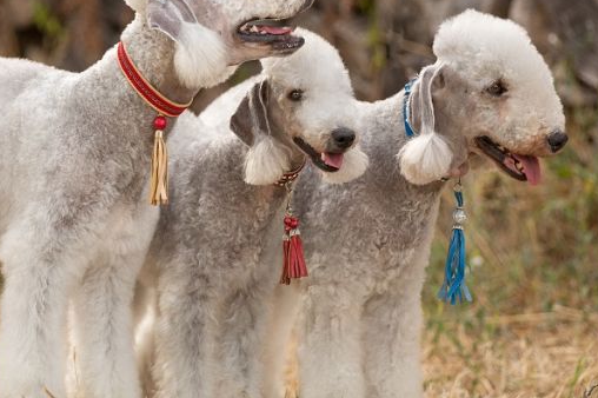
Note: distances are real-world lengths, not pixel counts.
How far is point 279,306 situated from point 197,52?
4.37ft

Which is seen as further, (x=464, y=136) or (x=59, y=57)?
(x=59, y=57)

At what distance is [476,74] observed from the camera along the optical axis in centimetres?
726

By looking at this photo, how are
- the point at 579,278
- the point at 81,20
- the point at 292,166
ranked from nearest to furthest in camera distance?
the point at 292,166, the point at 579,278, the point at 81,20

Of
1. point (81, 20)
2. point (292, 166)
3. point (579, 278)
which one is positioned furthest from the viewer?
point (81, 20)

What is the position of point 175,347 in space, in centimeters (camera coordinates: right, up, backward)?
(-34, -41, -740)

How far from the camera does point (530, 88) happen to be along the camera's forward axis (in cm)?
714

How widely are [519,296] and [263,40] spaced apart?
3.55 meters

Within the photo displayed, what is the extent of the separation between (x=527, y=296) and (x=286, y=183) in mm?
2903

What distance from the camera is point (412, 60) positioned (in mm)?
11742

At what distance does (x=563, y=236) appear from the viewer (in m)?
10.4

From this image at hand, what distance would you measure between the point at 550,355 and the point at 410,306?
6.09 feet

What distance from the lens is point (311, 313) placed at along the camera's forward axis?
748cm

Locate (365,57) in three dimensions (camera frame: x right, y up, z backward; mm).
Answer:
(300, 639, -12066)

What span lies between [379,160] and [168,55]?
2.43 ft

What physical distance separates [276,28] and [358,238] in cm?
73

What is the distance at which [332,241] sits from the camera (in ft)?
24.5

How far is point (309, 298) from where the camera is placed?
24.6ft

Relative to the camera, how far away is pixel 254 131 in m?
7.27

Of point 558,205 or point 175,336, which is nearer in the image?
point 175,336

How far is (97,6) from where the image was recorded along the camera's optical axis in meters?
13.5

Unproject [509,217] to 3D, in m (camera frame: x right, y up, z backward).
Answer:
(0.84, -0.07, -10.80)

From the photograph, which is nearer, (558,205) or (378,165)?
(378,165)
